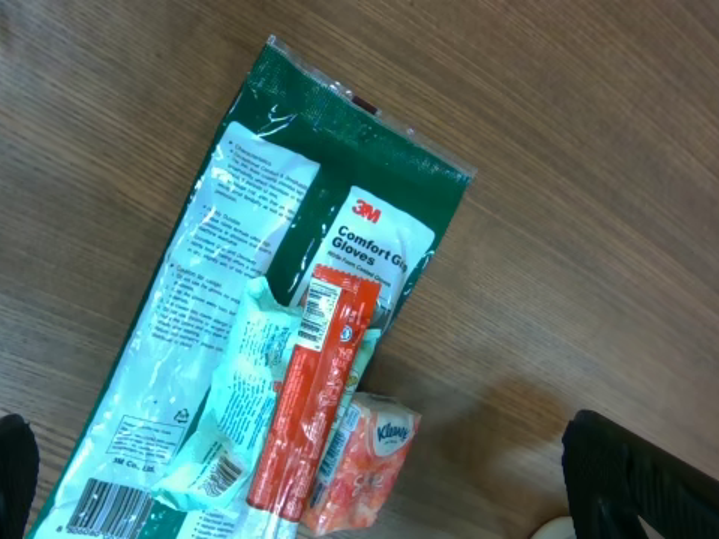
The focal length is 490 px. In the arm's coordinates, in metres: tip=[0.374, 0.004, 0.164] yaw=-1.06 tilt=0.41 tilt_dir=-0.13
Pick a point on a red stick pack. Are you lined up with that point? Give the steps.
Red stick pack: at (342, 294)
Where the gripper would land: (229, 298)
Gap right in the image ≈ 0.050 m
Gap up in the image ≈ 0.007 m
Image right, in the arm's axes = (cos(yaw), sin(yaw)) = (cos(-1.06), sin(-1.06)) = (0.489, -0.872)
Image up, in the arm's axes = (-sin(yaw), cos(yaw)) = (0.872, 0.489)
Move = gap right × image right + gap up × image up = 0.050 × (0.489, -0.872) + 0.007 × (0.872, 0.489) = (0.031, -0.040) m
Target = tip + move = (0.374, 0.004) + (0.031, -0.040) = (0.405, -0.036) m
Length of the move = √(0.031² + (-0.040)²) = 0.051 m
Lined up (within 0.02 m)? 0.051 ≥ 0.02, so no
